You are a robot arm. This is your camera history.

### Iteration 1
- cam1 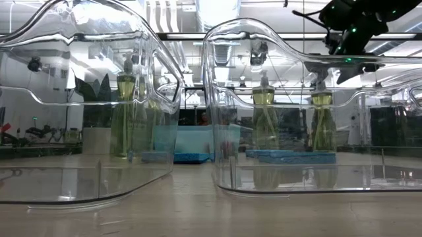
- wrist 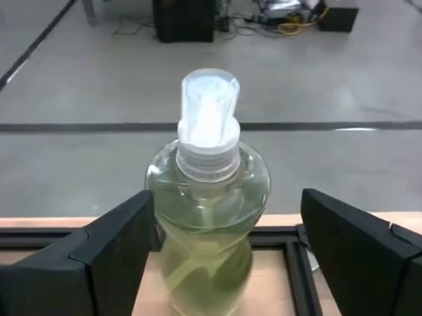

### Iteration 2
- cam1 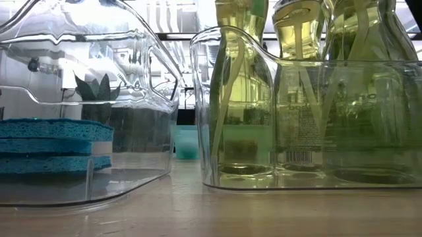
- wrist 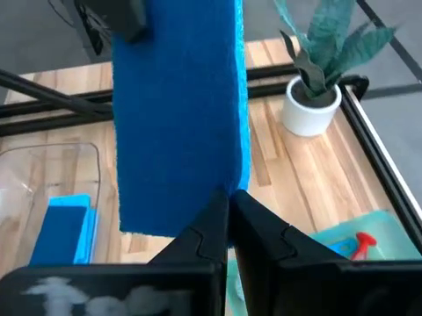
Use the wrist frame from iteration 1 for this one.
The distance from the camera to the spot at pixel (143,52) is 2.29 metres.
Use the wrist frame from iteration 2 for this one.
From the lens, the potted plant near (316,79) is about 0.44 metres away.
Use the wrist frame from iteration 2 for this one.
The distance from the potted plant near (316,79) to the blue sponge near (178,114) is 0.38 metres.
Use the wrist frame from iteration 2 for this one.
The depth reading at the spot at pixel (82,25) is 1.45 metres.
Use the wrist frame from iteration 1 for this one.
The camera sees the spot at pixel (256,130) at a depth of 1.69 metres.
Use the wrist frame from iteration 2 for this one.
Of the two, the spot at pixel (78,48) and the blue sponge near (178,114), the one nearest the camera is the blue sponge near (178,114).
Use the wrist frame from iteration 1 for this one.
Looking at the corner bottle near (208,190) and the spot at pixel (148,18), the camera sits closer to the corner bottle near (208,190).
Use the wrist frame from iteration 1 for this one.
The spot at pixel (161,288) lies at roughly 0.29 metres from the camera.
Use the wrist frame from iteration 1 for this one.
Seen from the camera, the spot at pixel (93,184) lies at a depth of 1.41 metres.
